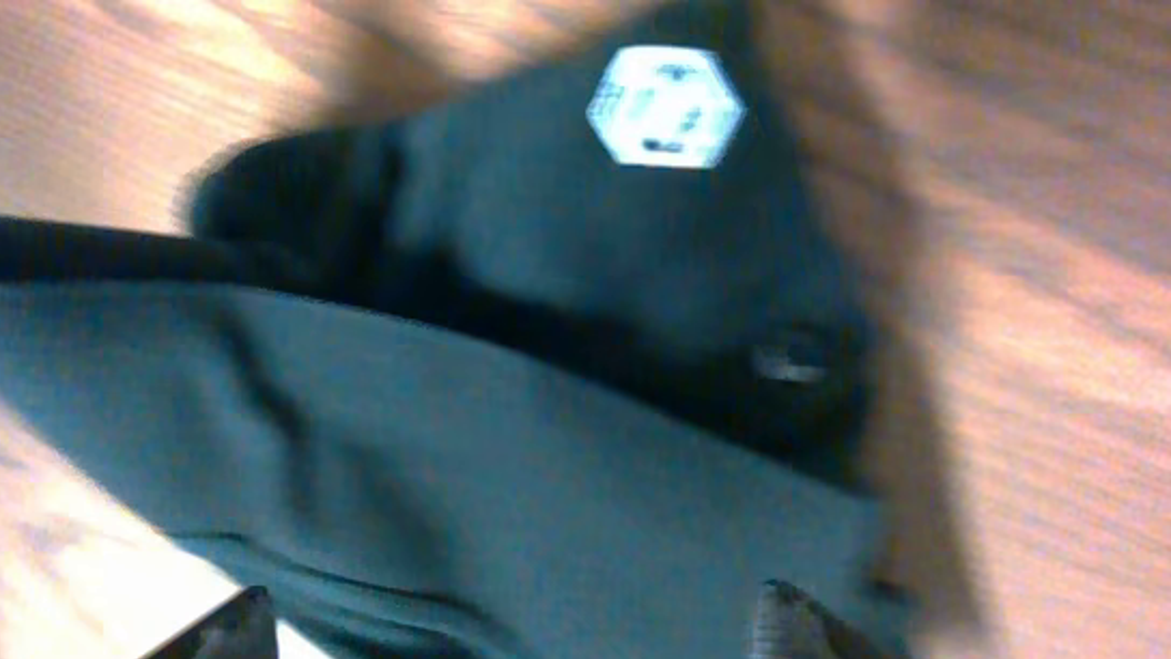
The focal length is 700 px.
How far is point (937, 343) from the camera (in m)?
0.18
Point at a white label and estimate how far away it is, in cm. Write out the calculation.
Location: (668, 108)
Endpoints: (591, 102), (743, 111)
Span in pixels = sqrt((743 - 591)^2 + (111 - 102)^2) = 152 px
Real span: about 3.5 cm
Distance from the camera = focal length * real span / span in pixels = 700 * 3.5 / 152 = 16.1 cm
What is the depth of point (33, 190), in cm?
25.4
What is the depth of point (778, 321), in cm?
16.2
